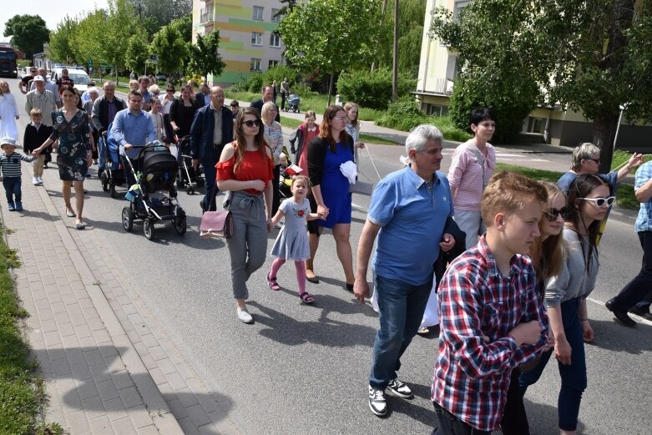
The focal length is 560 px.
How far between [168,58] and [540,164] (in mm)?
43413

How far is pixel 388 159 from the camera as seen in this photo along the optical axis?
59.0 feet

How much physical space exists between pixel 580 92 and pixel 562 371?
34.1 ft

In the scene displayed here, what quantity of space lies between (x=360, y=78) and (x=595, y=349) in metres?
30.4

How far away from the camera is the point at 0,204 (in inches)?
358

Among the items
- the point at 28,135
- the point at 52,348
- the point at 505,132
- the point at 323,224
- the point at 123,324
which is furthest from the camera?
the point at 505,132

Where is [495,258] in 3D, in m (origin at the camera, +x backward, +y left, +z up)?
(-2.42, -0.74, -0.18)

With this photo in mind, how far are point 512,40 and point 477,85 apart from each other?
134 cm

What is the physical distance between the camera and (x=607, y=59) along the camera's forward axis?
1310 cm

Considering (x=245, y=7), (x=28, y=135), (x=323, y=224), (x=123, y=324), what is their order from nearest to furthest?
(x=123, y=324)
(x=323, y=224)
(x=28, y=135)
(x=245, y=7)

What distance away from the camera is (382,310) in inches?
150

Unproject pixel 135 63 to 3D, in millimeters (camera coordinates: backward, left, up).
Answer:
(-54531, 18619, 15026)

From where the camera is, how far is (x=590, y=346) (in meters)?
5.31

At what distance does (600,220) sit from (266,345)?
2981 mm

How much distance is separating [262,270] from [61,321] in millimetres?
2605

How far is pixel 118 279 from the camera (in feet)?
21.4

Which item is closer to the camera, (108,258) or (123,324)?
(123,324)

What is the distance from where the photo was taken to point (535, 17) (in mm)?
12945

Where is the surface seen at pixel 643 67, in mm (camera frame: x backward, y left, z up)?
(-10859, -6180, 2927)

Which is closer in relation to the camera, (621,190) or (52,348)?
(52,348)

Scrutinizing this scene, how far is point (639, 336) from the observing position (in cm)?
559

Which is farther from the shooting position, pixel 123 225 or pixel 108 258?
pixel 123 225

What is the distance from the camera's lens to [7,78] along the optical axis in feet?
191
